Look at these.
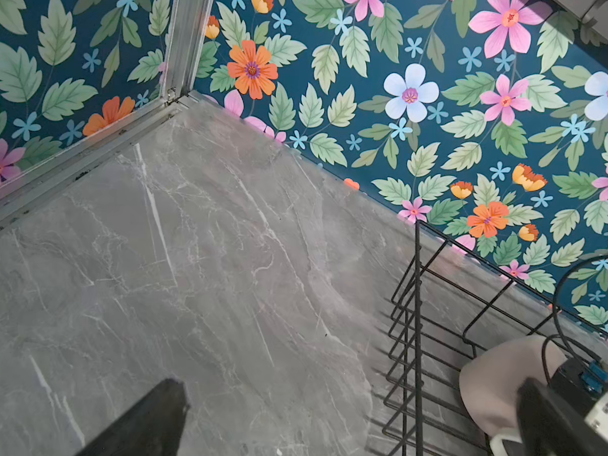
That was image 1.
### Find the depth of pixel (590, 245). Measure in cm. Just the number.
57.0

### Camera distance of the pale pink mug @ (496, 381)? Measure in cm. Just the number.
34.9

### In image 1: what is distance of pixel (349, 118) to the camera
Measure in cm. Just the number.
57.4

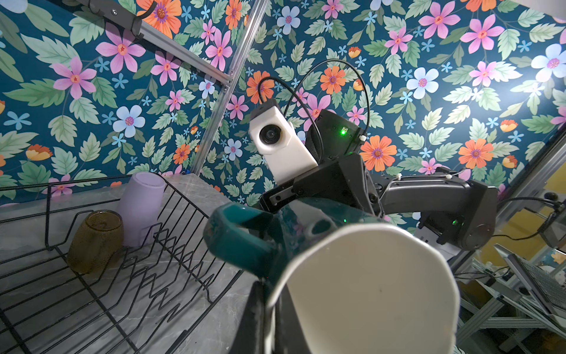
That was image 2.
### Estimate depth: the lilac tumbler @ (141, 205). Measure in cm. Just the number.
38.7

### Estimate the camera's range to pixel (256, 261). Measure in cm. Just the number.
8.8

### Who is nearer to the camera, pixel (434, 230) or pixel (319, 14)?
pixel (434, 230)

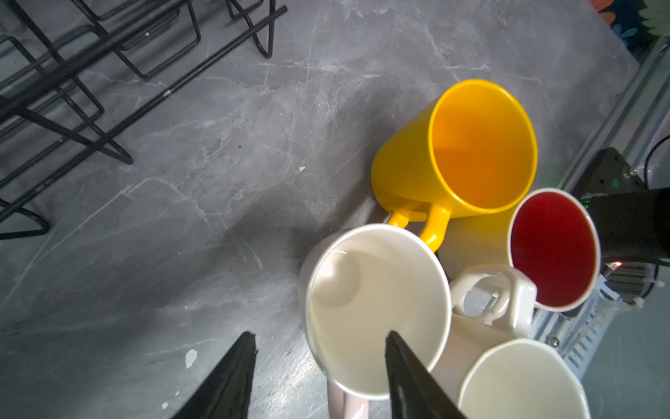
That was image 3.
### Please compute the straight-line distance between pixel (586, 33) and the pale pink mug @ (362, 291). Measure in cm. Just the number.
44.3

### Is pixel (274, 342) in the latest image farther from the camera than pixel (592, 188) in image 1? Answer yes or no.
no

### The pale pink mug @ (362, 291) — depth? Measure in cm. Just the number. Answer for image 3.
19.4

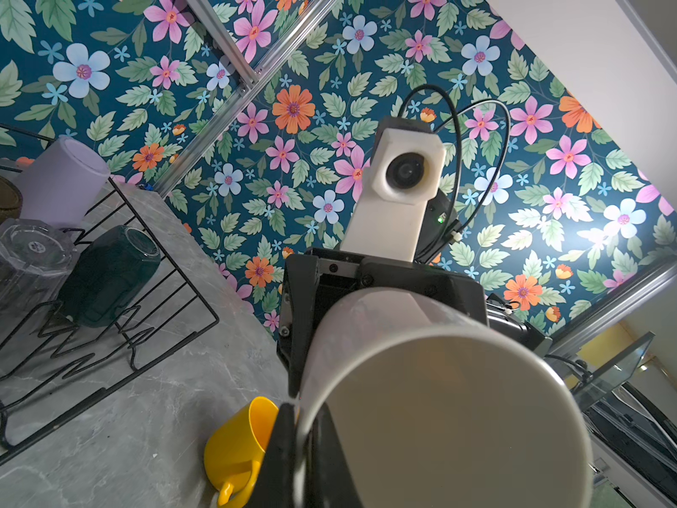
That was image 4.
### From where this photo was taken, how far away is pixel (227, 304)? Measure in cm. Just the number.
68.4

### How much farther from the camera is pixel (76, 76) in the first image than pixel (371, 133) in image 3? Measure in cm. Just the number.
20.5

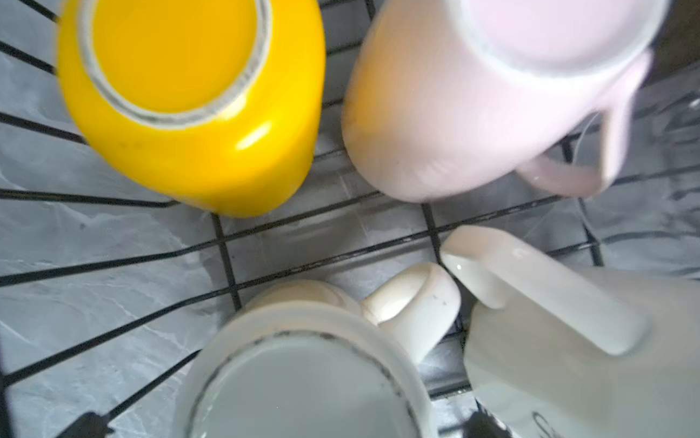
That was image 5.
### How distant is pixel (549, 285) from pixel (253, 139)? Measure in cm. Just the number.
10.5

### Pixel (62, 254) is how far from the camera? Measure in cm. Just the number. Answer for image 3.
18.0

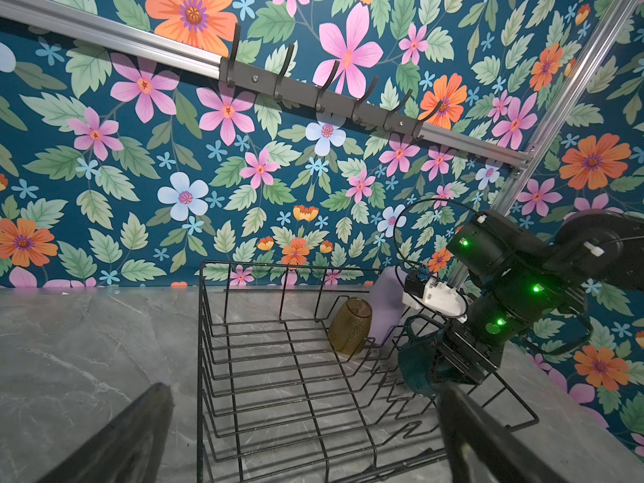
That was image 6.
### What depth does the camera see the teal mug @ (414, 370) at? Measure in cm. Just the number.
43.8

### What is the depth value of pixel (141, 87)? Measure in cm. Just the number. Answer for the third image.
20.2

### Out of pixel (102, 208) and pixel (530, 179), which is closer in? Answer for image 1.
pixel (102, 208)

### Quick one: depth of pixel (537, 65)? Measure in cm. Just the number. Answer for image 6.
64.5

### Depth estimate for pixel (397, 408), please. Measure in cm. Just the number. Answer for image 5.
10.4

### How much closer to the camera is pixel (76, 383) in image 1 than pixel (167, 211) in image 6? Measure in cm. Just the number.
19.6

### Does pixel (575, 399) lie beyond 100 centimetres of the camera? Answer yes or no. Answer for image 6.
no

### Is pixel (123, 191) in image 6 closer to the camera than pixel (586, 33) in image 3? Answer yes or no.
no

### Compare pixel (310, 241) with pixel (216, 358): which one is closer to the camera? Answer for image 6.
pixel (216, 358)

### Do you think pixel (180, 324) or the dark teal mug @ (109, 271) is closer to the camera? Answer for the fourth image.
dark teal mug @ (109, 271)

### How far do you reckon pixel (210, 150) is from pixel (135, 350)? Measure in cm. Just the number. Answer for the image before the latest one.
16.4

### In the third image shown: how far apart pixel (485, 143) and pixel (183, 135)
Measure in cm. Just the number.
24.9

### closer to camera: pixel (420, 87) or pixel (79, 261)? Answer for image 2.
pixel (79, 261)

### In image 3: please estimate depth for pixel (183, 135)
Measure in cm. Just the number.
20.5

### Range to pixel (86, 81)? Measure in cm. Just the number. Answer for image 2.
41.6

